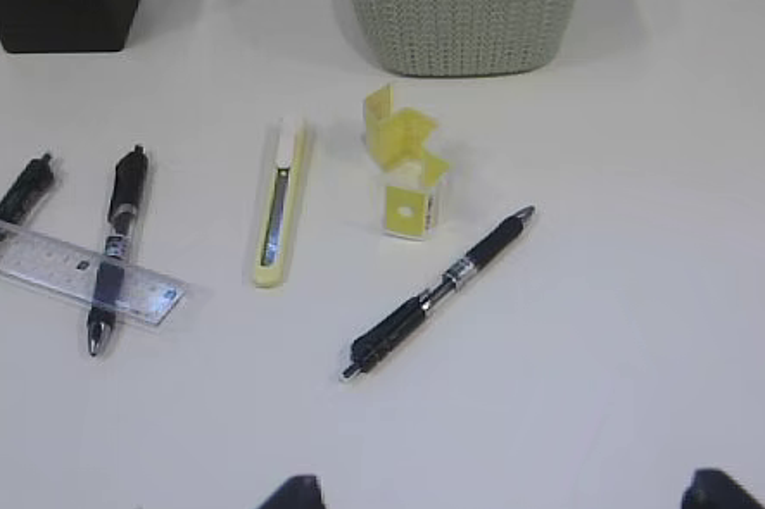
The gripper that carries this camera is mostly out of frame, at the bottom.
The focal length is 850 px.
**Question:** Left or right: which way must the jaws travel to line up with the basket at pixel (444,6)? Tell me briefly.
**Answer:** Going by the photo, left.

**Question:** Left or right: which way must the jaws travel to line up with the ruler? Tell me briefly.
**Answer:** Going by the photo, left.

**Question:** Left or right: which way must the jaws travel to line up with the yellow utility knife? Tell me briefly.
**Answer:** Going by the photo, left.

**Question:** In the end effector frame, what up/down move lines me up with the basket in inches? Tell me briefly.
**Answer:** The basket is 1.4 in up.

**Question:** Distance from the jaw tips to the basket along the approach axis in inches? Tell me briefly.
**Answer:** 16.9 in.

